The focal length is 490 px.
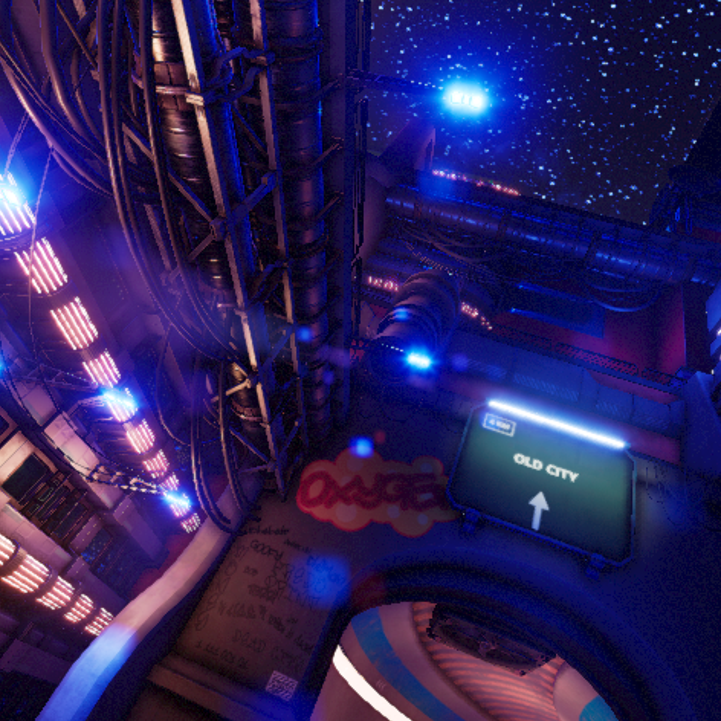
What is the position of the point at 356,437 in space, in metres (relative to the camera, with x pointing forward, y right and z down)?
(22.74, -0.12, 3.62)

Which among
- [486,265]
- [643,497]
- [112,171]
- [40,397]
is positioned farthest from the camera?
[486,265]

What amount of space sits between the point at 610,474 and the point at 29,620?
21.9 metres

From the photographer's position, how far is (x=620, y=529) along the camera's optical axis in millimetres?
19375

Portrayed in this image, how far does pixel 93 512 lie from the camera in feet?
54.5

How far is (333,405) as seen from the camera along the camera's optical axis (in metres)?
22.1

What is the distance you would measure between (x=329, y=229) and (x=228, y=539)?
11.7 m

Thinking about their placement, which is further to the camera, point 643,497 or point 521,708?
point 521,708

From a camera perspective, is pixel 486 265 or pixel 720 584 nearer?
pixel 720 584

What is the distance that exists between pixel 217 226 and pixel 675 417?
85.5 feet

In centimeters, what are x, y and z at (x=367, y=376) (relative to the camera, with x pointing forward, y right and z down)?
(2469, 41, 83)

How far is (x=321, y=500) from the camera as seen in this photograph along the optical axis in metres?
20.7

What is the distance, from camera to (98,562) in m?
17.8

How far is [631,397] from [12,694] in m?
29.2

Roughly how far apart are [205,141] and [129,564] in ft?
53.9

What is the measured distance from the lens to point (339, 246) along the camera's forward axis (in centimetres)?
1544

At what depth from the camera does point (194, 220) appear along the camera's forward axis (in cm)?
1098

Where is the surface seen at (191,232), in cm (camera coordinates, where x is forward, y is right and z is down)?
(1133, -378, -287)

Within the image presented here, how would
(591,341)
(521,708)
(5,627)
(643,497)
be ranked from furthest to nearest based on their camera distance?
1. (591,341)
2. (521,708)
3. (643,497)
4. (5,627)

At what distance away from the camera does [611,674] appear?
18.8m

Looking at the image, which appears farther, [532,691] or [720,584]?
[532,691]

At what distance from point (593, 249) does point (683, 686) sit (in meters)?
34.5

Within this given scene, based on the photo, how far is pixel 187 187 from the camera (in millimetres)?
10040
